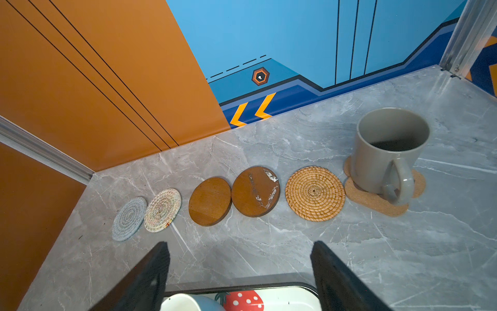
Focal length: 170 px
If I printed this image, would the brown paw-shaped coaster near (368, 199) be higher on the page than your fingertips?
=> Yes.
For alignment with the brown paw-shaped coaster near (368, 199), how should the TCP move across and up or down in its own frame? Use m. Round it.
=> Shift 0.22 m right and 0.12 m down.
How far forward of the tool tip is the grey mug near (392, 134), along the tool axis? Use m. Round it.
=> Estimated 0.19 m.
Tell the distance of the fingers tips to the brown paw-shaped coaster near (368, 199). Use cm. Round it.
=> That's about 30 cm.
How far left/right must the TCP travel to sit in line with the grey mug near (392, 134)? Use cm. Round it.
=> For the grey mug near (392, 134): 24 cm right.
